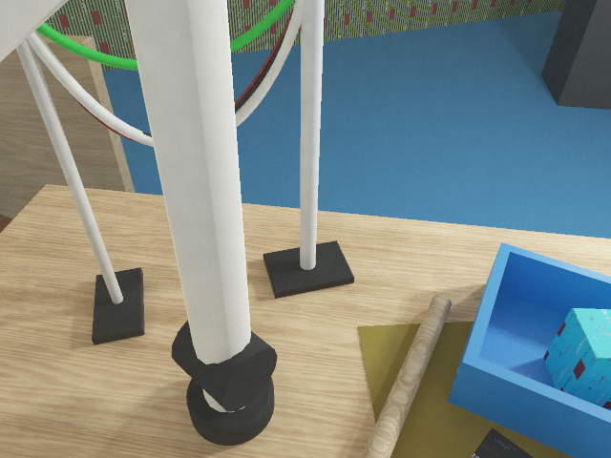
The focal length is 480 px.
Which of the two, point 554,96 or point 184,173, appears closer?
point 184,173

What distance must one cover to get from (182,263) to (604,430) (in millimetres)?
407

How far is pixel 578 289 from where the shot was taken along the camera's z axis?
1.925 ft

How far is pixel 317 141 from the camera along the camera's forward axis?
1.745 feet

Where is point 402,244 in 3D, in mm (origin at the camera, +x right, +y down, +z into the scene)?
(144, 23, 721)

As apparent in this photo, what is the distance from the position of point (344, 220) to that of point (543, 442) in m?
0.398

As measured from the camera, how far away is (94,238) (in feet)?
1.765

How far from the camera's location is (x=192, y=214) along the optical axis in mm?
319

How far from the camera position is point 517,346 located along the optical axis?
580 mm

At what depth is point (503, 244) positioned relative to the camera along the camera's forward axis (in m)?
0.610

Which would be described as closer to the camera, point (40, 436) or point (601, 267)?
point (40, 436)

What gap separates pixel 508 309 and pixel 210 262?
0.437 m

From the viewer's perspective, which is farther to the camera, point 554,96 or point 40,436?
point 554,96

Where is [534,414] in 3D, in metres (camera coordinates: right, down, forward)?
(0.224, 0.182, 0.475)

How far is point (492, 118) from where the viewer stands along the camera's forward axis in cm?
238.3

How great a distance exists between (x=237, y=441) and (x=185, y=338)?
12.5 cm

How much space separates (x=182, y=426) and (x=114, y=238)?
332mm

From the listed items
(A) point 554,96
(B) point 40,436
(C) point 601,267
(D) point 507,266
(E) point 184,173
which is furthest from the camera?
(A) point 554,96

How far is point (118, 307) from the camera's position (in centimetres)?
60.5

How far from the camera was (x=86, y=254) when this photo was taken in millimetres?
698

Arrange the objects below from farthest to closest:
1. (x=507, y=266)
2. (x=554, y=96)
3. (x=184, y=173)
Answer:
1. (x=554, y=96)
2. (x=507, y=266)
3. (x=184, y=173)

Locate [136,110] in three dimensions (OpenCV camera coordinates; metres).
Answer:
(-0.840, -0.592, 2.411)

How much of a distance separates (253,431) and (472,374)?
226 millimetres
